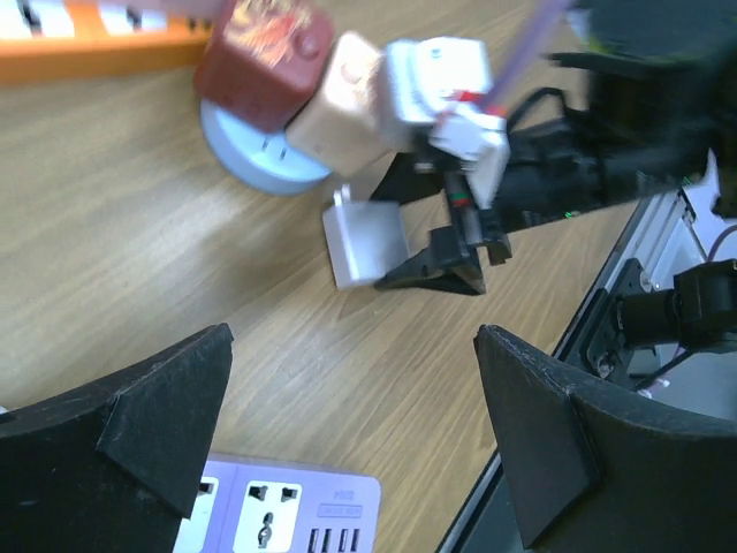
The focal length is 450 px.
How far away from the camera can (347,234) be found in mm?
313

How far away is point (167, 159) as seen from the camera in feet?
0.910

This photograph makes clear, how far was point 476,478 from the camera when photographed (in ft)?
1.227

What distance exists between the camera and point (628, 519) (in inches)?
2.59

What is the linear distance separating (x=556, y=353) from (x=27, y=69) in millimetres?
479

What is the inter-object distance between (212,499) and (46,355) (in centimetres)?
11.1

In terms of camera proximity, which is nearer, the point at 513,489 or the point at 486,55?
the point at 513,489

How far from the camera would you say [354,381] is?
0.324m

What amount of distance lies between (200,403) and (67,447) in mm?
54

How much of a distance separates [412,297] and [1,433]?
318mm

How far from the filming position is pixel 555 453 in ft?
0.294

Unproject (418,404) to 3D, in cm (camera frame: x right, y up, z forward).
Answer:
(3.7, -9.6, 35.3)

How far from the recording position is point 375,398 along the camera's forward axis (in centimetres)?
33.3

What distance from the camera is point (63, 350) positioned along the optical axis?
22.9 centimetres

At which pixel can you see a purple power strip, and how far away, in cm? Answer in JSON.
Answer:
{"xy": [276, 513], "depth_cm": 23.8}

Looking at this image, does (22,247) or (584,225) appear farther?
(584,225)

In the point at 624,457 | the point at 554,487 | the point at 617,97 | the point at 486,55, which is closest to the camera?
the point at 624,457

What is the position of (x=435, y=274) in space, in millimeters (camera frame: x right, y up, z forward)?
(37, 5, 260)

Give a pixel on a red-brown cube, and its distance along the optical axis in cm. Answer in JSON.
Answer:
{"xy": [258, 62], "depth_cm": 22.9}
